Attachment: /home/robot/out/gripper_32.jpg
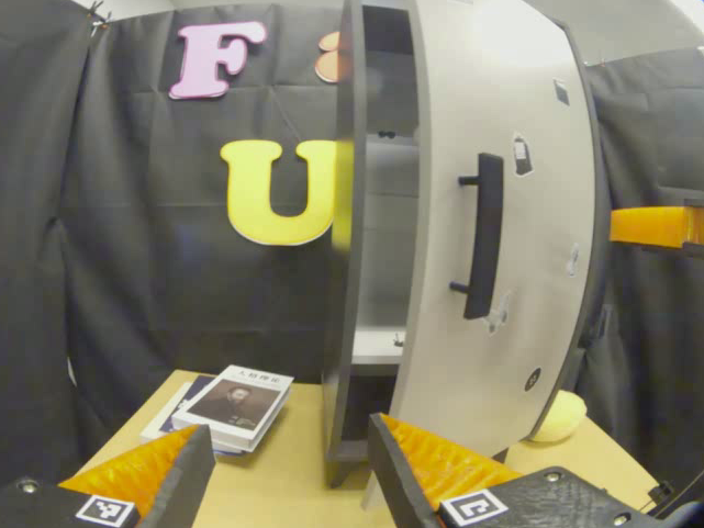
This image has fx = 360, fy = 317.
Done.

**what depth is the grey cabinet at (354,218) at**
Approx. 43.4 cm.

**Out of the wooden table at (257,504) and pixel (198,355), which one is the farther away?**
Pixel (198,355).

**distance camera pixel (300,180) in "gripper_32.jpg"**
Approx. 93.0 cm.

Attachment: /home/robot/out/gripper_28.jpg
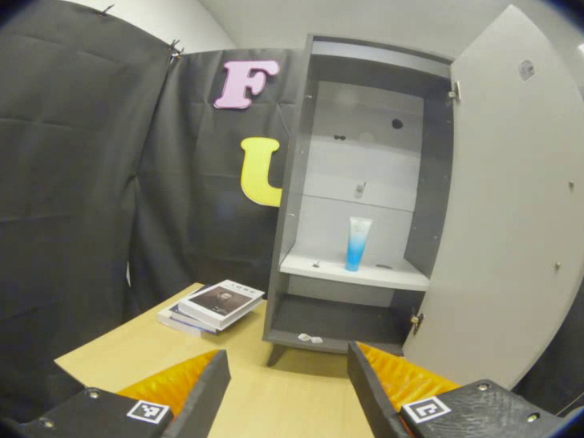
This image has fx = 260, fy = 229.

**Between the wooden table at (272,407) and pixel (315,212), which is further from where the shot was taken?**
Pixel (315,212).

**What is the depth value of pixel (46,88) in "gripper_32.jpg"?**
Approx. 61.5 cm.

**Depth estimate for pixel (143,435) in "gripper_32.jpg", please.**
Approx. 55.1 cm.

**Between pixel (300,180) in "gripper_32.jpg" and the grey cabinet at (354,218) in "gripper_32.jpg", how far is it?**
Approx. 55.2 cm.

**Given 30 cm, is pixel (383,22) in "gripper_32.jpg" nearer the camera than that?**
No.

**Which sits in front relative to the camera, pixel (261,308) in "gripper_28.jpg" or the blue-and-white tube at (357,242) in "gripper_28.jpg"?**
The blue-and-white tube at (357,242) in "gripper_28.jpg".

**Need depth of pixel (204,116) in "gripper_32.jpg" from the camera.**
Approx. 86.2 cm.

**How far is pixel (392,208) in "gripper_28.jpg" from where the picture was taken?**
Approx. 82.4 cm.

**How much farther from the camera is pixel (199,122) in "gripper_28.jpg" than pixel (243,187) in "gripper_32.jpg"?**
21.9 cm.

